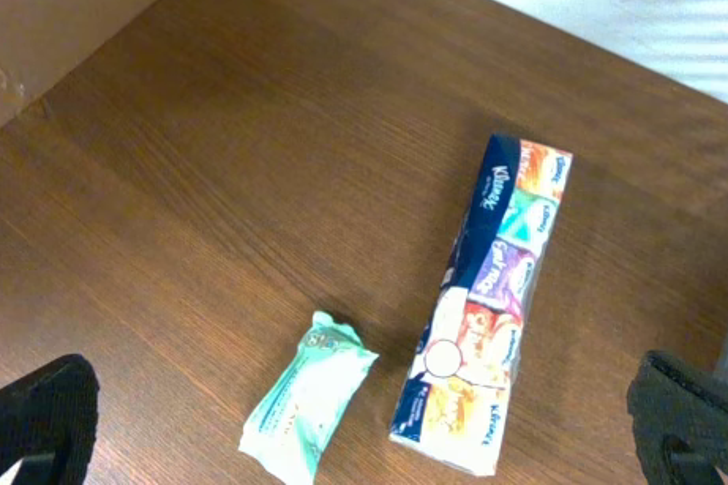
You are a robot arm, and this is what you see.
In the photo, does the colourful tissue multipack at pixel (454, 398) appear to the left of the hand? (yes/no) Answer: No
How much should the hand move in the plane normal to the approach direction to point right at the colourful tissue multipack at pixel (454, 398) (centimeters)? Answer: 5.0 to the right, then 20.6 down
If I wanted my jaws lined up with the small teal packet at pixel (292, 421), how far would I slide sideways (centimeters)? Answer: 6.3 to the left
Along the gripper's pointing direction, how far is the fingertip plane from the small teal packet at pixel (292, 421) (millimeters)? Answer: 186
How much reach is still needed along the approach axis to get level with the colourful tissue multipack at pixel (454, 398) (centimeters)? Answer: 18.8
